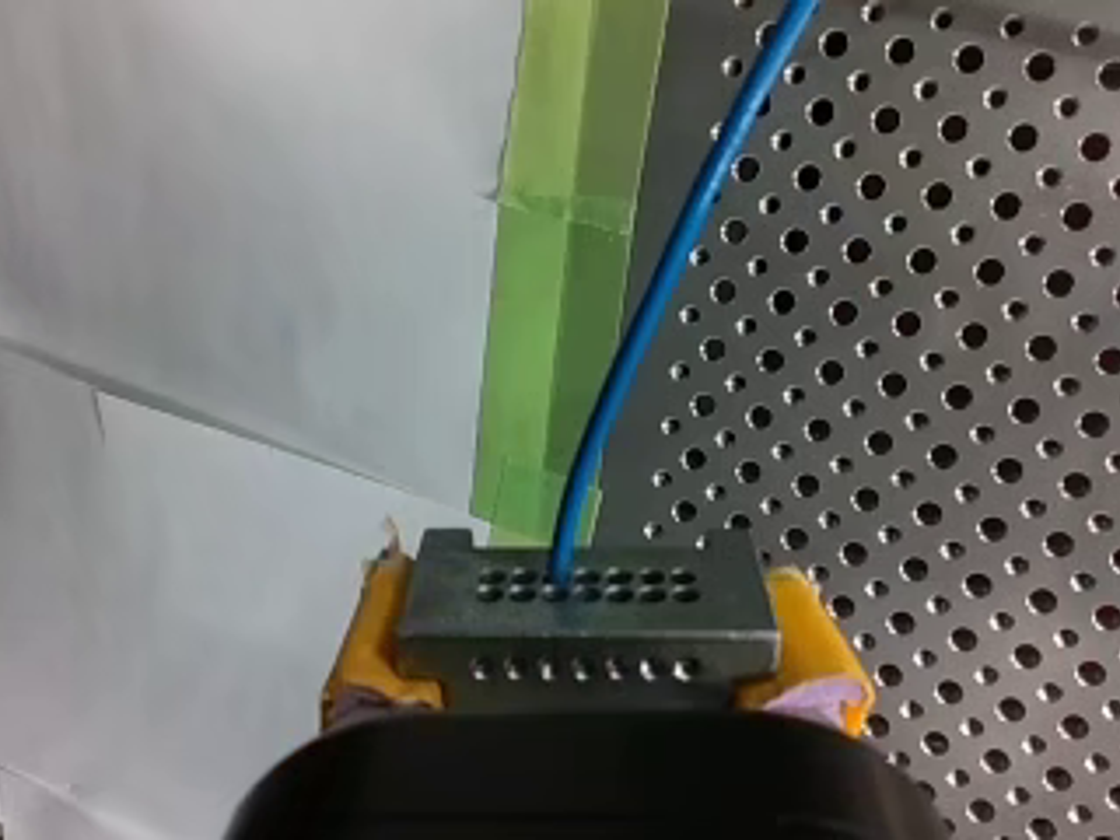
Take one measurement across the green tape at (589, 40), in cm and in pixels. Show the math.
Physical span ≈ 4.8 cm
Edge pixels: (497, 257), (625, 276)
Span in the image = √((625 − 497)² + (276 − 257)²) = 129 px
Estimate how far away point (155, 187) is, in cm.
43.3
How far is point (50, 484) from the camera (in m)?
0.500
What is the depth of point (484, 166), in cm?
37.6
